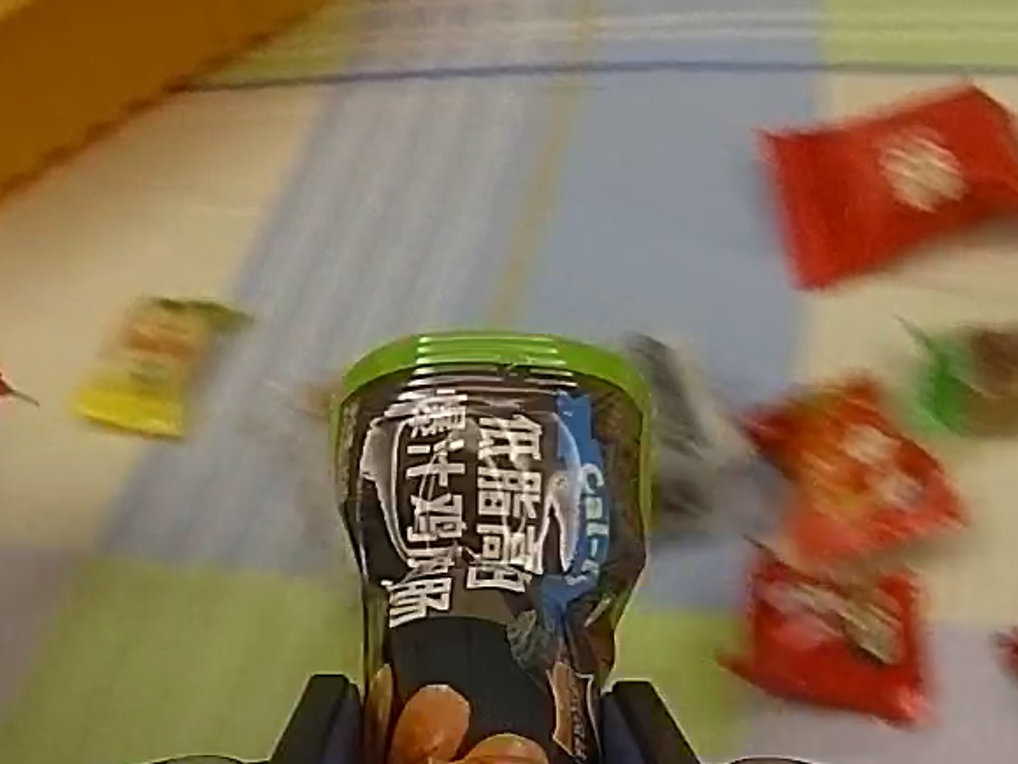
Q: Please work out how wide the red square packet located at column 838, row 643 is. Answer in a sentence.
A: That'd be about 2.2 centimeters.
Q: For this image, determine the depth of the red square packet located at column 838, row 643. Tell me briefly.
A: Close to 21.6 centimeters.
